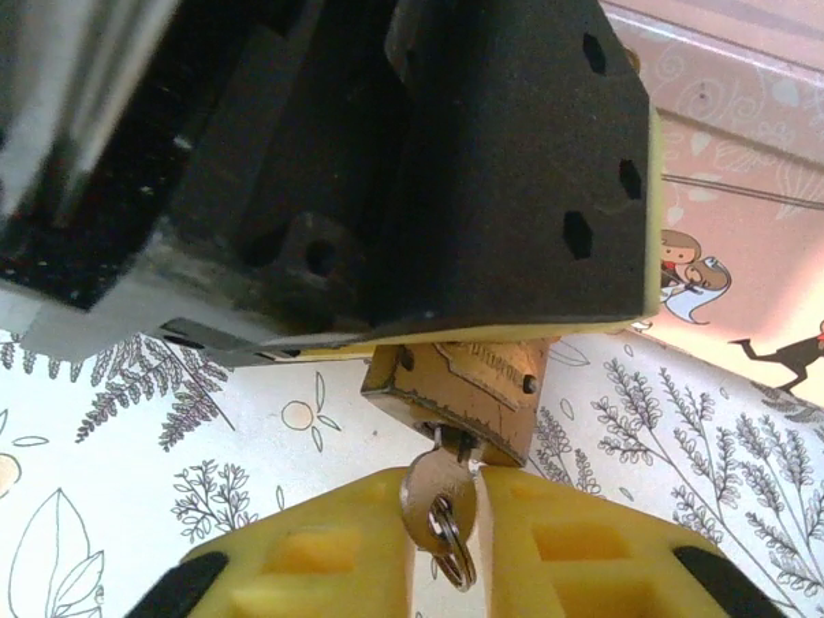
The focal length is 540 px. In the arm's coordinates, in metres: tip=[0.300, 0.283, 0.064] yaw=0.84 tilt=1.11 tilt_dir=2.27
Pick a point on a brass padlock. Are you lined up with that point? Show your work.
Brass padlock: pixel (472, 386)
Spot straight below the gripper: (448, 492)
Offset right in the image ≈ -0.004 m
Offset up in the image ≈ 0.007 m
Image right, in the arm's axes = (cos(yaw), sin(yaw)) = (cos(0.84), sin(0.84)) = (0.667, 0.745)
Image up, in the arm's axes = (-sin(yaw), cos(yaw)) = (-0.745, 0.667)
Move = offset right * image right + offset up * image up = -0.004 * (0.667, 0.745) + 0.007 * (-0.745, 0.667) = (-0.008, 0.002) m
Target = tip + move = (0.300, 0.283) + (-0.008, 0.002) = (0.292, 0.285) m
Length of the move = sqrt((-0.008)^2 + 0.002^2) = 0.008 m
Lined up (within 0.02 m)? 0.008 < 0.02, so yes
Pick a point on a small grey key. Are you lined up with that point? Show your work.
Small grey key: pixel (440, 488)
Spot straight below the gripper: (448, 492)
Offset right in the image ≈ -0.005 m
Offset up in the image ≈ -0.003 m
Image right, in the arm's axes = (cos(yaw), sin(yaw)) = (cos(0.84), sin(0.84)) = (0.667, 0.745)
Image up, in the arm's axes = (-sin(yaw), cos(yaw)) = (-0.745, 0.667)
Move = offset right * image right + offset up * image up = -0.005 * (0.667, 0.745) + (-0.003) * (-0.745, 0.667) = (-0.001, -0.006) m
Target = tip + move = (0.300, 0.283) + (-0.001, -0.006) = (0.299, 0.277) m
Length of the move = sqrt((-0.001)^2 + (-0.006)^2) = 0.006 m
Lined up (within 0.02 m)? 0.006 < 0.02, so yes
